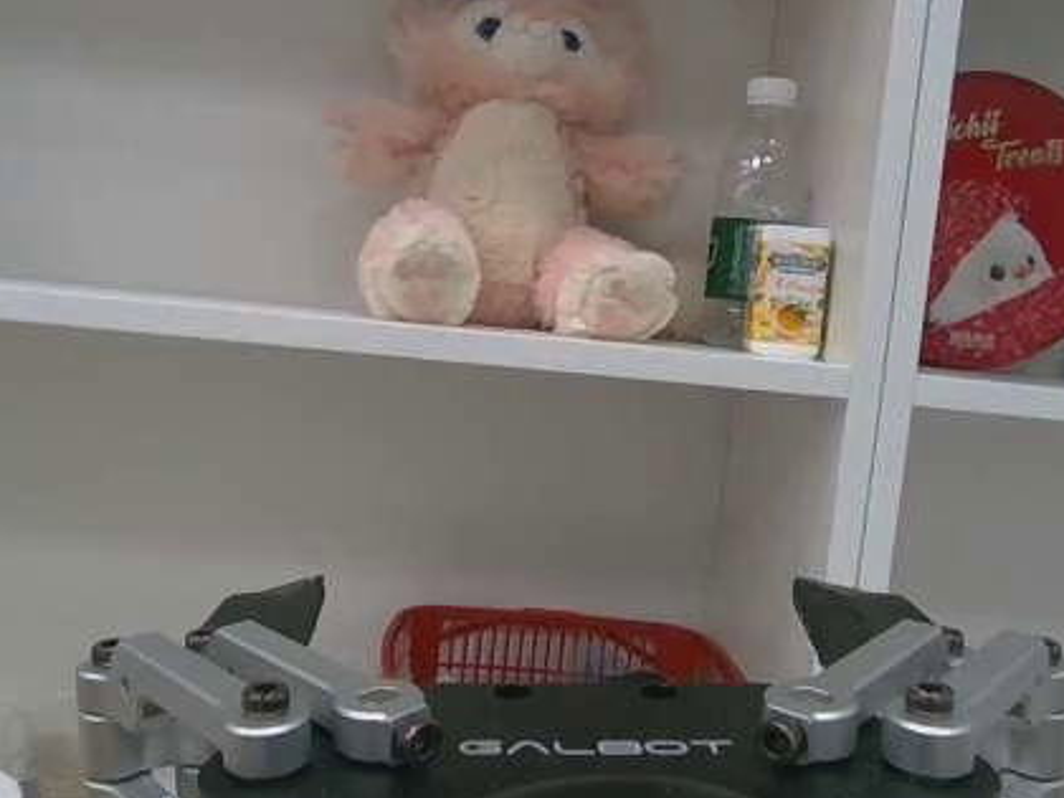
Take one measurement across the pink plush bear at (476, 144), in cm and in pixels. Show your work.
True size ≈ 22.0 cm
Edge pixels: (343, 144), (667, 144)
Size in the image = 667 − 343 = 324 px
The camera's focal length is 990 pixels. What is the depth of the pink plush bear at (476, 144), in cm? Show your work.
Distance = focal length × true size ÷ size in the image = 990 × 22.0 ÷ 324 = 67.2 cm
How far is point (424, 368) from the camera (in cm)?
78.2
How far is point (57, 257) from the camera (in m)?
0.762
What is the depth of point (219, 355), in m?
0.773
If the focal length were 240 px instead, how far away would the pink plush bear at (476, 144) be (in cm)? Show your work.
Distance = focal length × true size ÷ size in the image = 240 × 22.0 ÷ 324 = 16.3 cm
